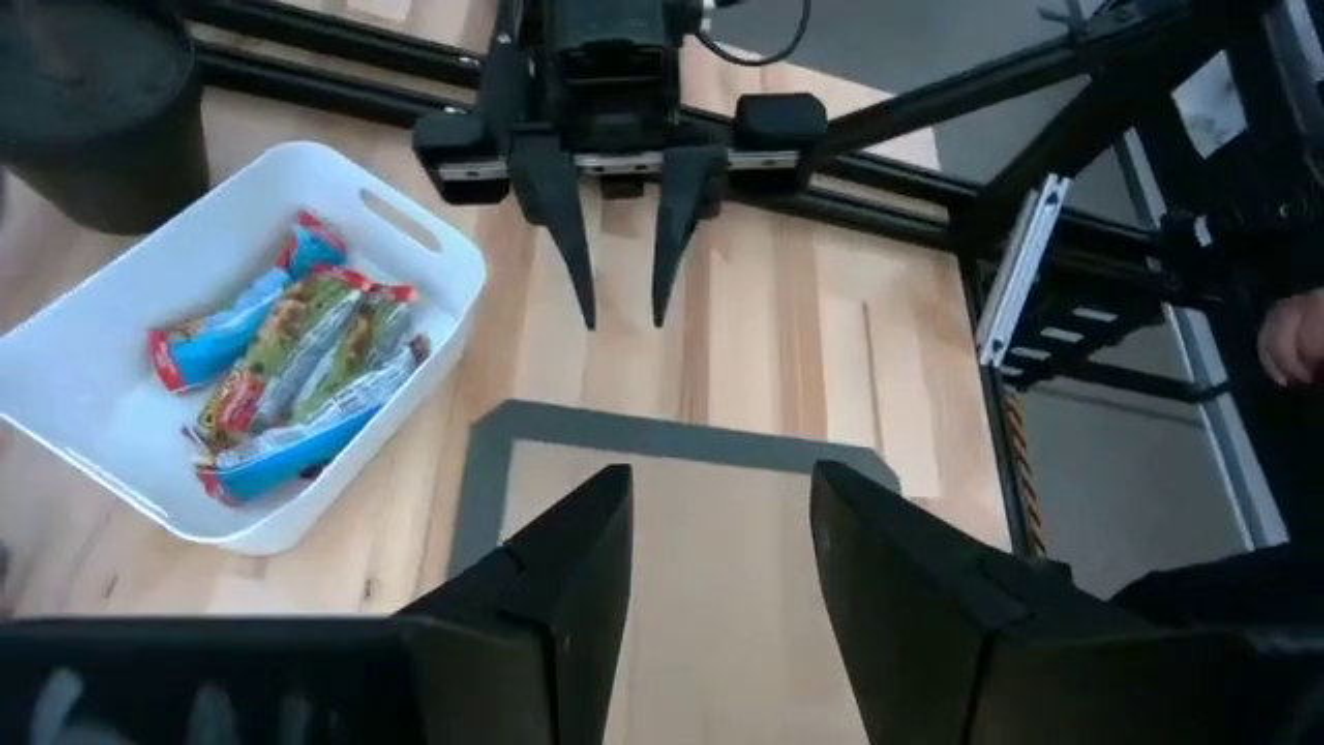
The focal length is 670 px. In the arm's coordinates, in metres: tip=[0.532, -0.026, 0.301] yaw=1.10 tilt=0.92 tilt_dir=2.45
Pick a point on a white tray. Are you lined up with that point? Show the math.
White tray: at (85, 396)
Going straight down, the gripper lands at: (531, 693)
Gap right in the image ≈ -0.240 m
Gap up in the image ≈ 0.126 m
Image right, in the arm's axes = (cos(yaw), sin(yaw)) = (cos(1.10), sin(1.10)) = (0.454, 0.891)
Image up, in the arm's axes = (-sin(yaw), cos(yaw)) = (-0.891, 0.454)
Move = gap right × image right + gap up × image up = -0.240 × (0.454, 0.891) + 0.126 × (-0.891, 0.454) = (-0.221, -0.157) m
Goal = tip + move = (0.532, -0.026) + (-0.221, -0.157) = (0.311, -0.183) m
Length of the move = √((-0.221)² + (-0.157)²) = 0.271 m
Lined up (within 0.02 m)? 0.271 ≥ 0.02, so no
